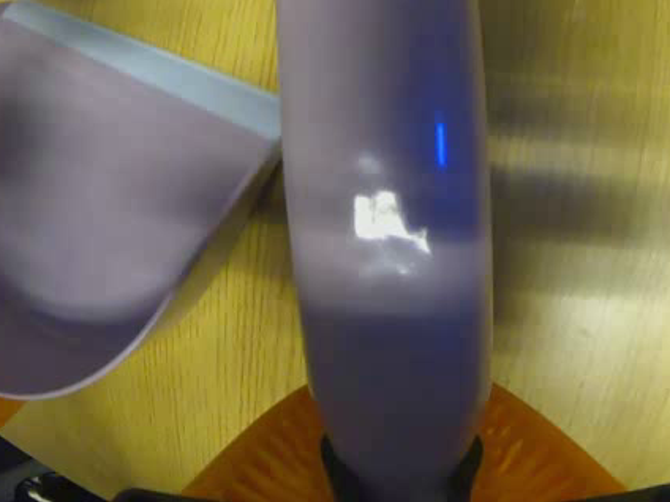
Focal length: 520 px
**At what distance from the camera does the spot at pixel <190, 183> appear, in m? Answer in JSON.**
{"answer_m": 0.176}

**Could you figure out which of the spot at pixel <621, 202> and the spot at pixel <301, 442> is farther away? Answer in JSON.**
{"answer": "spot at pixel <621, 202>"}

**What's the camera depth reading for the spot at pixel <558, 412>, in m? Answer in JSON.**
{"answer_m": 0.165}

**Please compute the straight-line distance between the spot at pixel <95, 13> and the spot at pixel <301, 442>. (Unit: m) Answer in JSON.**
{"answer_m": 0.198}

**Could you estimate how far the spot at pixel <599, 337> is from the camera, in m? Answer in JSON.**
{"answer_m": 0.151}

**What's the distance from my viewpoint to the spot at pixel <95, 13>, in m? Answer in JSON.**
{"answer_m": 0.176}

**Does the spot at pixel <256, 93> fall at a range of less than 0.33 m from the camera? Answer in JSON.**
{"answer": true}

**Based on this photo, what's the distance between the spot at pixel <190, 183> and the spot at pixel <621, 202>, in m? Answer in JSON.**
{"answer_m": 0.146}

